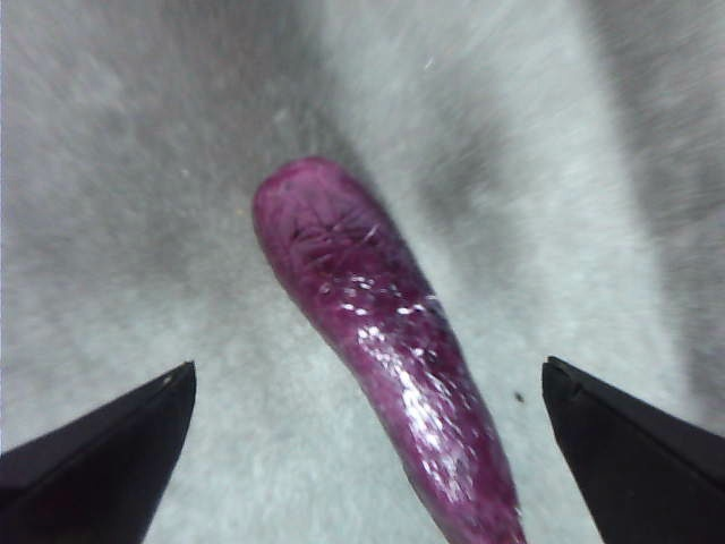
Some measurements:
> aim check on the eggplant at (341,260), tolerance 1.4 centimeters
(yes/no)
No
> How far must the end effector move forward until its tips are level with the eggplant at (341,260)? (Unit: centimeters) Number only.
2.7
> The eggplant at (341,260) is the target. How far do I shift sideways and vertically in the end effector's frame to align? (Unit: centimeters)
left 0.9, then up 2.3
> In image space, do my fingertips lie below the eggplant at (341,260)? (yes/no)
Yes
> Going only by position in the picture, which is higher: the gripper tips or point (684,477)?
The gripper tips
